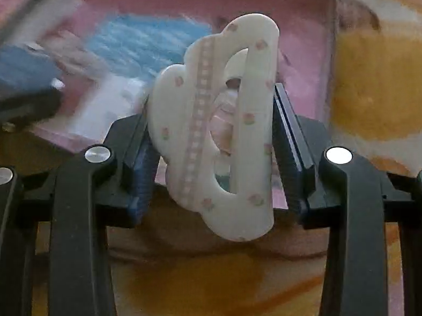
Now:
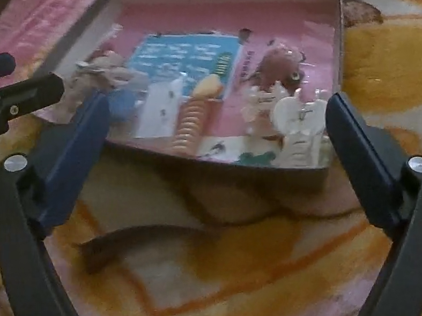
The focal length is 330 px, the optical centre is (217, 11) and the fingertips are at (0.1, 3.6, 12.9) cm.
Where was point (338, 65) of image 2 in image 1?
[326, 74]
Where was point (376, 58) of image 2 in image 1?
[369, 71]
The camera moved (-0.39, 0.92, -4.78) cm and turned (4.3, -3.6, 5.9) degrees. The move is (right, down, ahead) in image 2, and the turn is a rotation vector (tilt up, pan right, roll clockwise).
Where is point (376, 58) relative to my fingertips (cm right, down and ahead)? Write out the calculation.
Same point in image 1: (369, 71)
Lens distortion: noticeable, but triangulation still works here
Corrected for the turn = (369, 71) rotated by (-4.3, 3.6, -5.9) degrees = (404, 81)
Shift in x = 404 − 376 = 28 px
Pixels from centre = 404 − 217 = 187 px
Depth = (focal length × move right − pixels from centre × move ahead) / shift = (330 × (-0.39) − 187 × (-4.78)) / 28 = (-128.7 − (-893.86)) / 28 = 765.16 / 28 = 27.3 cm
Right of the camera ≈ 14.5 cm
Down from the camera ≈ 4.3 cm
From the fingertips = (right, down, depth) − fingertips = (14.5, 4.3, 27.3) − (0.1, 3.6, 12.9) = (14.4, 0.7, 14.4) cm
Between the fingers? no
